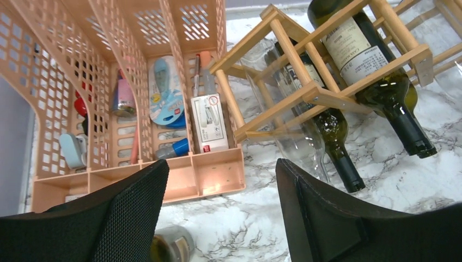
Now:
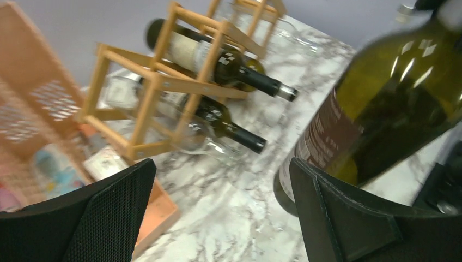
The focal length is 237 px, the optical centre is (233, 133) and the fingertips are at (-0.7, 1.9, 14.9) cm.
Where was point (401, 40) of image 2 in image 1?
out of view
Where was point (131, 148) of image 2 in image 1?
[242, 131]
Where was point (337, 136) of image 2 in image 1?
out of view
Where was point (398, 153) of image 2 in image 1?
out of view
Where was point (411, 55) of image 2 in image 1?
out of view
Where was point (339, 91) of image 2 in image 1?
out of view
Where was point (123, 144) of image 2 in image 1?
[238, 121]
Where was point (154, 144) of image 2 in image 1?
[261, 133]
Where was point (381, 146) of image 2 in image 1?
out of view
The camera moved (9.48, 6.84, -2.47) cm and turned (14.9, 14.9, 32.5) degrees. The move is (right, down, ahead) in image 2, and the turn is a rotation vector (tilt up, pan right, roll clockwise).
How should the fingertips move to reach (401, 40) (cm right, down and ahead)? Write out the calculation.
In image 1: out of view, so can't triangulate
Estimated depth ~ 15.1 cm
Right of the camera ~ 10.9 cm
Down from the camera ~ -6.0 cm
Offset = (right, down, depth) - fingertips = (10.9, -6.0, 15.1) - (-0.7, 1.9, 14.9) = (11.6, -7.9, 0.2) cm
Would closing now pinch that exact spot? no
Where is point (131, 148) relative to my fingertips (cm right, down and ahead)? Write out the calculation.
In image 1: (242, 131)
Lens distortion: small
Corrected for the turn = (242, 131) rotated by (-14.9, -14.9, -32.5) degrees = (197, 205)
Disparity in x = 197 - 131 = 66 px
Pixels from centre = 197 - 233 = -36 px
Depth = (focal length * move right - pixels from centre * move ahead) / disparity = (237 * 9.48 - (-36) * (-2.47)) / 66 = (2246.76 - 88.92) / 66 = 2157.84 / 66 = 32.7 cm
Right of the camera = (x - centre x) * depth / focal length = (131 - 233) * 32.7 / 237 = -14.1 cm
Down from the camera = (y - centre y) * depth / focal length = (148 - 133) * 32.7 / 237 = 2.1 cm
Offset = (right, down, depth) - fingertips = (-14.1, 2.1, 32.7) - (-0.7, 1.9, 14.9) = (-13.4, 0.2, 17.8) cm
Would closing now pinch that exact spot? no
